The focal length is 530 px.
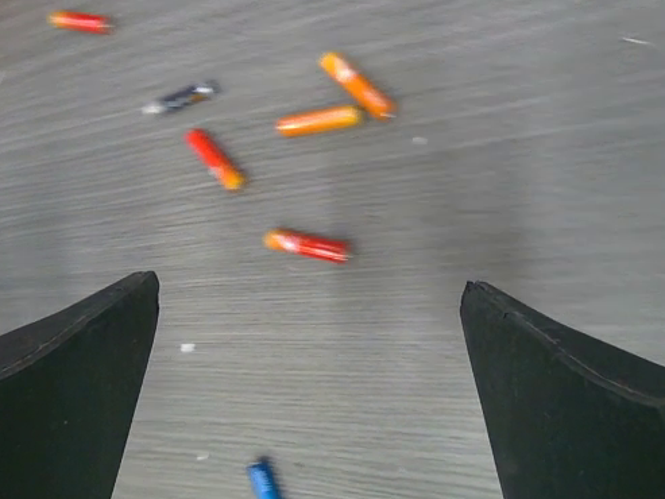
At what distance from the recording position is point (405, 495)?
258 millimetres

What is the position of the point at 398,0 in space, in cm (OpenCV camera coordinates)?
(3.1, -11.8, 24.5)

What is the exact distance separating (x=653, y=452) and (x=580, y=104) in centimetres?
18.6

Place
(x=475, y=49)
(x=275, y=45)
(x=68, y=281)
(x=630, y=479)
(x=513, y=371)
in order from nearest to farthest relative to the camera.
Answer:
(x=630, y=479), (x=513, y=371), (x=475, y=49), (x=275, y=45), (x=68, y=281)

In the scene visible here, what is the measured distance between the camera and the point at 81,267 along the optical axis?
1.081 ft

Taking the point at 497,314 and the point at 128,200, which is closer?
the point at 497,314

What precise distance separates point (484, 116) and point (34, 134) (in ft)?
0.942

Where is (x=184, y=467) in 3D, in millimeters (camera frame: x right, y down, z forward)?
(-86, 125, 307)

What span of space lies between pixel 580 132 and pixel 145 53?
0.784ft

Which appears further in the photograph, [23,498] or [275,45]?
[275,45]

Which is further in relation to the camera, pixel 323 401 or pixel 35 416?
pixel 323 401

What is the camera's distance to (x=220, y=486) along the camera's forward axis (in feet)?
0.977

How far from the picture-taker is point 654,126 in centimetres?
21.0

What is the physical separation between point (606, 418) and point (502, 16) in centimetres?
20.0

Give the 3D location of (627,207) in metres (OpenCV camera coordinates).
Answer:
(0.120, -0.017, 0.215)

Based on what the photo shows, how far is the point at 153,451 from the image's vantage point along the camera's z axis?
315 millimetres

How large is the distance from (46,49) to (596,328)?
0.356m

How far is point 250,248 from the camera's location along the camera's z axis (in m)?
0.283

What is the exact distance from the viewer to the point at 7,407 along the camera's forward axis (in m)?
0.078

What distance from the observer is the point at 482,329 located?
0.436 ft

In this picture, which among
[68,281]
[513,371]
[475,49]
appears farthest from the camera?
[68,281]

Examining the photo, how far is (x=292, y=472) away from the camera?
0.280m

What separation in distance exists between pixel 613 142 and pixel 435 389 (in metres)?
0.132
